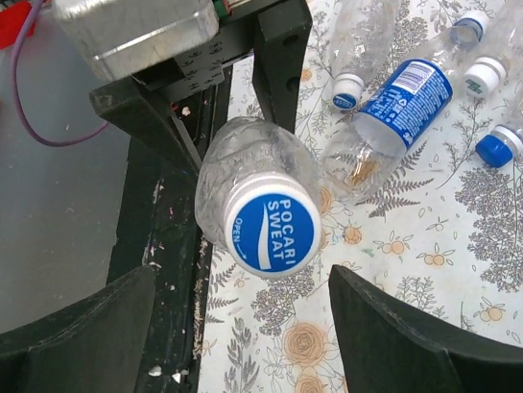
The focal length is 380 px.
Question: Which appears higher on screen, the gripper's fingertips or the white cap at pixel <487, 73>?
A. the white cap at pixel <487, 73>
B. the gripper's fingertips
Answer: A. the white cap at pixel <487, 73>

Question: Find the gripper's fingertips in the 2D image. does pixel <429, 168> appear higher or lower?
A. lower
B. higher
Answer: B. higher

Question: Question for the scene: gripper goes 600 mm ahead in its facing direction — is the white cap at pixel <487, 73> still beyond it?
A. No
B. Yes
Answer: A. No

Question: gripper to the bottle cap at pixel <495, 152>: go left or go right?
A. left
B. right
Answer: B. right

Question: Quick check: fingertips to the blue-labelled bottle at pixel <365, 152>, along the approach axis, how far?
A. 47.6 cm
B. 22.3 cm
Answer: B. 22.3 cm

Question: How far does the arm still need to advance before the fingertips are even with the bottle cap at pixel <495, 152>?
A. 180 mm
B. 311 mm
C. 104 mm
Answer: A. 180 mm

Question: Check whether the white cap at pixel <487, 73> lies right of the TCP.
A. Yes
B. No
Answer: A. Yes

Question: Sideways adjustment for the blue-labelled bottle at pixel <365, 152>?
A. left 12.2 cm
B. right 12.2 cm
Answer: B. right 12.2 cm

